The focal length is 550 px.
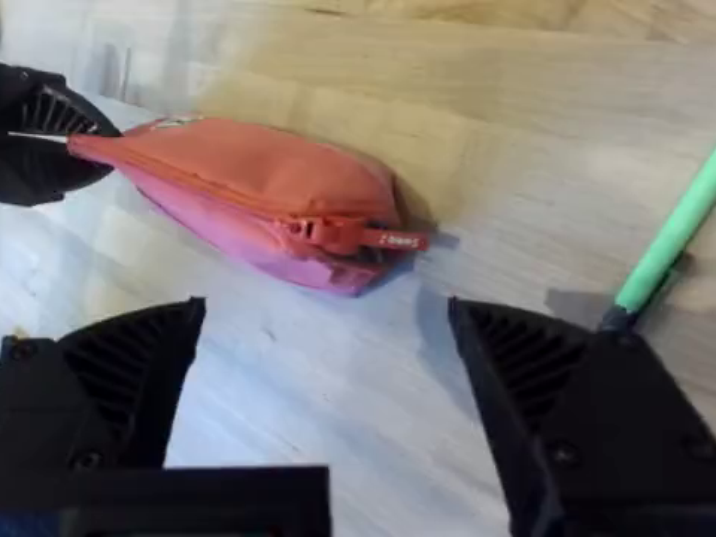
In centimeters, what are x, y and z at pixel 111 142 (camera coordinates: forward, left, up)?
(31.2, 14.5, 7.4)

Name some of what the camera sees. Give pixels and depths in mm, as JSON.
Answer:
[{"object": "green pen", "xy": [701, 188], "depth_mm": 225}]

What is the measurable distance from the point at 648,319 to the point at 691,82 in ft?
0.328

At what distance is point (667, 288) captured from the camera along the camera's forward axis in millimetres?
239

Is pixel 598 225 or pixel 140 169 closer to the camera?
pixel 598 225

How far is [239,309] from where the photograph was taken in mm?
391

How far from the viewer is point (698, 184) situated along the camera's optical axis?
226mm

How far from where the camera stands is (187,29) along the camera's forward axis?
0.415 metres

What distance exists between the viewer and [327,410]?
0.348 m

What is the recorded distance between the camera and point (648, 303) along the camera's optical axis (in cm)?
24.0

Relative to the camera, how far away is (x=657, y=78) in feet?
0.784

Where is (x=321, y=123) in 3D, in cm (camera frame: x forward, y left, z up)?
(34.2, 2.3, 9.2)

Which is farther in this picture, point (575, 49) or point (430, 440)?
point (430, 440)

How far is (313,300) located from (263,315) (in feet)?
0.155

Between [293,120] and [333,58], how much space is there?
0.047 m

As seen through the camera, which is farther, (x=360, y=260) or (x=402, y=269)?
(x=402, y=269)

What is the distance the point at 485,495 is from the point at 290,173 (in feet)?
0.637

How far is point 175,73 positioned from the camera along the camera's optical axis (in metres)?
0.425
